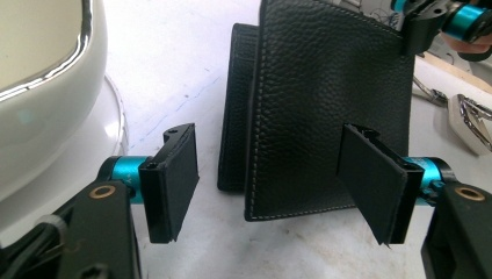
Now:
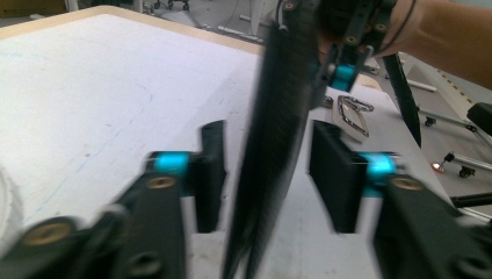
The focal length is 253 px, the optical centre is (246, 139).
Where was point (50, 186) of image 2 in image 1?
[152, 119]
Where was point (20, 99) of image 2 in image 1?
[129, 25]
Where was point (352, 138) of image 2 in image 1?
[468, 149]
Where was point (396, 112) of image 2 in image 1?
out of view
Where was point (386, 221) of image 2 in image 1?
on the gripper
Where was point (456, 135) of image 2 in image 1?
out of view
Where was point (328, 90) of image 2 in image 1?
[439, 84]
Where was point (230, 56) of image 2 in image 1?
hidden
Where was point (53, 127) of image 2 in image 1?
[157, 60]
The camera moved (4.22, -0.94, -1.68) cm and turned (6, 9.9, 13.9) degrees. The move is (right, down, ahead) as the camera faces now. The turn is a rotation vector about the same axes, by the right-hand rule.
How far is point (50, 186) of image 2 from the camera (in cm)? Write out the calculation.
In image 1: (152, 119)
Lens distortion: small
With the camera's turn undone = (152, 119) rotated by (-6, -9.9, -13.9) degrees = (99, 176)
Parallax in x = 99 − 50 = 49 px
Pixels from centre = 99 − 246 = -147 px
Depth = (focal length × move right − pixels from centre × move ahead) ÷ parallax = (253 × 4.22 − (-147) × (-1.68)) ÷ 49 = (1067.66 − 246.96) ÷ 49 = 820.7 ÷ 49 = 16.7 cm
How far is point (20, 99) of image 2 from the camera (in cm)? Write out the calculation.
In image 1: (129, 25)
Lens distortion: small
With the camera's turn undone = (129, 25) rotated by (-6, -9.9, -13.9) degrees = (53, 83)
Parallax in x = 53 − 20 = 33 px
Pixels from centre = 53 − 246 = -193 px
Depth = (focal length × move right − pixels from centre × move ahead) ÷ parallax = (253 × 4.22 − (-193) × (-1.68)) ÷ 33 = (1067.66 − 324.24) ÷ 33 = 743.42 ÷ 33 = 22.5 cm
